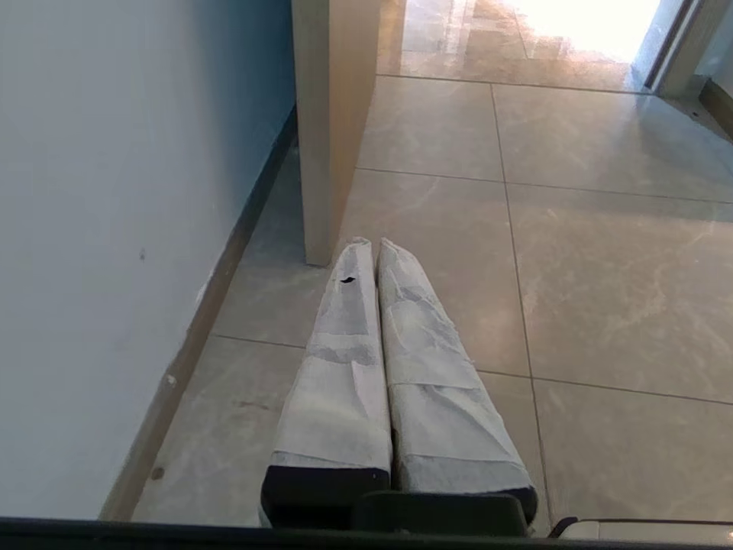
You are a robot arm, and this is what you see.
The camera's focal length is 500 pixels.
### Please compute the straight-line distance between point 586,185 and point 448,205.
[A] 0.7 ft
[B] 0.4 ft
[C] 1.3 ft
[C]

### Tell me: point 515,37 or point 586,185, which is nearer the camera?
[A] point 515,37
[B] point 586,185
[B]

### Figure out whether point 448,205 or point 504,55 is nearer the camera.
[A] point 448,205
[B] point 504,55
[A]

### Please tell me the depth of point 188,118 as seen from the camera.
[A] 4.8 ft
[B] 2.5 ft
[B]

